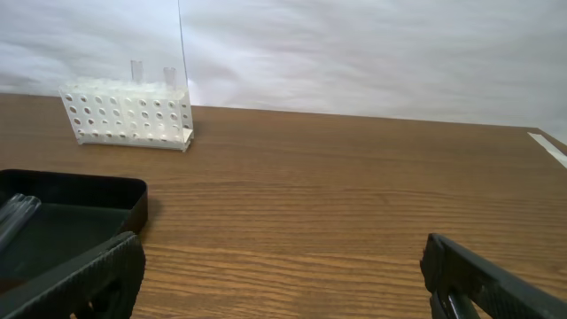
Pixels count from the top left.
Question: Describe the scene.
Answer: A brown wood-grain table stands in front of a pale, plain backdrop. On the left are a white holder with rows of round holes and an open black container with something clear or greyish inside. Dark gripper fingers reach in from the lower corners, and the rest of the table is mostly bare.

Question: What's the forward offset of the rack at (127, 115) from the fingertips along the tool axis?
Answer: Around 32.1 cm.

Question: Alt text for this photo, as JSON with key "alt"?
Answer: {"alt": "A wooden table seen from a gripper camera, with a white perforated holder and a black open container on the left"}

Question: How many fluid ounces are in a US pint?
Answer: There are 16 US fluid ounces in a US pint.

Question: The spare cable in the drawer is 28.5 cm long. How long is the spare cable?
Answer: The spare cable is 28.5 cm long.

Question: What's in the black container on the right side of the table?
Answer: It's on the left; something clear or greyish is inside.

